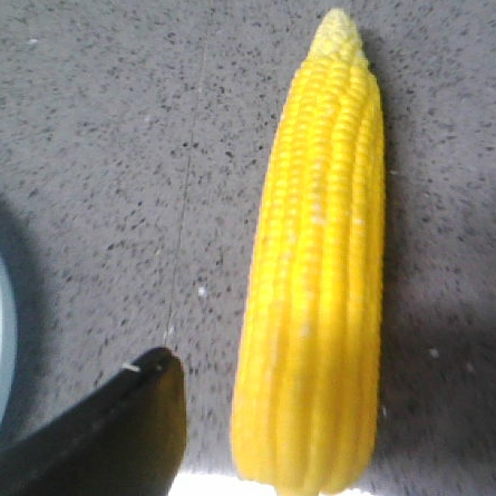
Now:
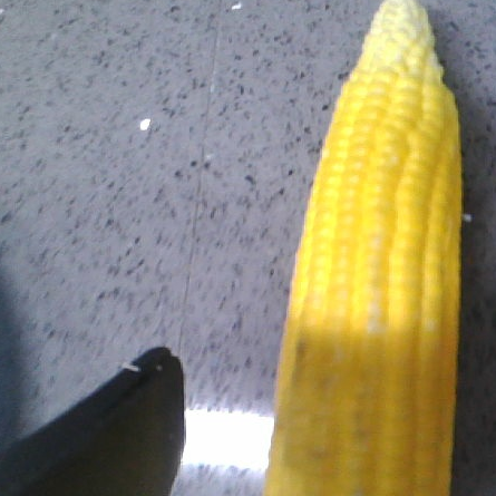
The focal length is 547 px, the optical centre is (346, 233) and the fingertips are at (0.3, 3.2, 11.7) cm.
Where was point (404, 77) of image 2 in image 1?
[337, 61]
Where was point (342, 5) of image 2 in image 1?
[298, 28]
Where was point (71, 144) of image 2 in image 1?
[88, 135]
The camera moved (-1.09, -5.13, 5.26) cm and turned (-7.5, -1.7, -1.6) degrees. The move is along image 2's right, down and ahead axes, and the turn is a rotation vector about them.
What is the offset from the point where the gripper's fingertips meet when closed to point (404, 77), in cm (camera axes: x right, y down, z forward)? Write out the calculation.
In image 1: (337, 61)
Lens distortion: small
Corrected for the turn = (337, 61) rotated by (7.5, 1.7, 1.6) degrees = (359, -22)
Disparity in y = -22 - 77 = -99 px
Pixels from centre = -22 - 233 = -255 px
Depth = (focal length * move down - pixels from centre * move ahead) / disparity = (547 * (-5.13) - (-255) * 5.26) / (-99) = (-2806.11 - (-1341.3)) / (-99) = -1464.81 / (-99) = 14.8 cm
Right of the camera = (x - centre x) * depth / focal length = (404 - 346) * 14.8 / 547 = 1.6 cm
Down from the camera = (y - centre y) * depth / focal length = (77 - 233) * 14.8 / 547 = -4.2 cm
Offset = (right, down, depth) - fingertips = (1.6, -4.2, 14.8) - (0.3, 3.2, 11.7) = (1.3, -7.4, 3.1) cm
Between the fingers? no
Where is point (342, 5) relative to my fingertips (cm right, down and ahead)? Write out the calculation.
In image 1: (298, 28)
Lens distortion: small
Corrected for the turn = (298, 28) rotated by (7.5, 1.7, 1.6) degrees = (319, -59)
Disparity in y = -59 - 5 = -64 px
Pixels from centre = -59 - 233 = -292 px
Depth = (focal length * move down - pixels from centre * move ahead) / disparity = (547 * (-5.13) - (-292) * 5.26) / (-64) = (-2806.11 - (-1535.92)) / (-64) = -1270.19 / (-64) = 19.8 cm
Right of the camera = (x - centre x) * depth / focal length = (342 - 346) * 19.8 / 547 = -0.1 cm
Down from the camera = (y - centre y) * depth / focal length = (5 - 233) * 19.8 / 547 = -8.3 cm
Offset = (right, down, depth) - fingertips = (-0.1, -8.3, 19.8) - (0.3, 3.2, 11.7) = (-0.4, -11.5, 8.1) cm
Between the fingers? no
